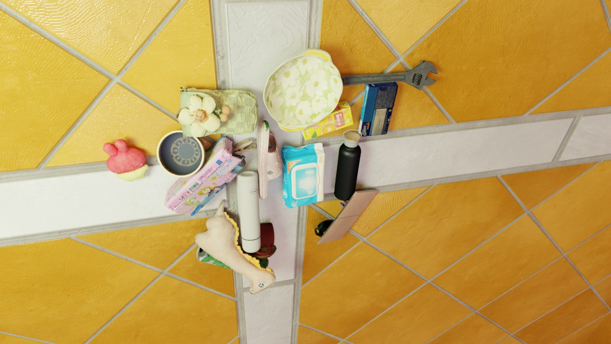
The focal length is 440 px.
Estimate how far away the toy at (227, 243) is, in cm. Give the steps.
Opposite edges: (208, 218), (259, 292)
Physical size parallel to the image plane ≈ 25.5 cm
Size in pixels = sqrt((259 - 208)^2 + (292 - 218)^2) = 90 px
Distance = focal length * physical size / size in pixels = 440 * 25.5 / 90 = 124.7 cm
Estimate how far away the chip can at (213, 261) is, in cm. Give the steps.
Opposite edges: (196, 255), (267, 267)
Physical size parallel to the image plane ≈ 22.2 cm
Size in pixels = sqrt((267 - 196)^2 + (267 - 255)^2) = 72 px
Distance = focal length * physical size / size in pixels = 440 * 22.2 / 72 = 135.7 cm
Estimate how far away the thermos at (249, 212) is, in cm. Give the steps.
Opposite edges: (246, 170), (250, 253)
Physical size parallel to the image plane ≈ 22.2 cm
Size in pixels = sqrt((250 - 246)^2 + (253 - 170)^2) = 83 px
Distance = focal length * physical size / size in pixels = 440 * 22.2 / 83 = 117.7 cm
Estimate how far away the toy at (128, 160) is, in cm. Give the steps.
Opposite edges: (106, 165), (147, 165)
Physical size parallel to the image plane ≈ 9.9 cm
Size in pixels = 147 - 106 = 41 px
Distance = focal length * physical size / size in pixels = 440 * 9.9 / 41 = 106.2 cm
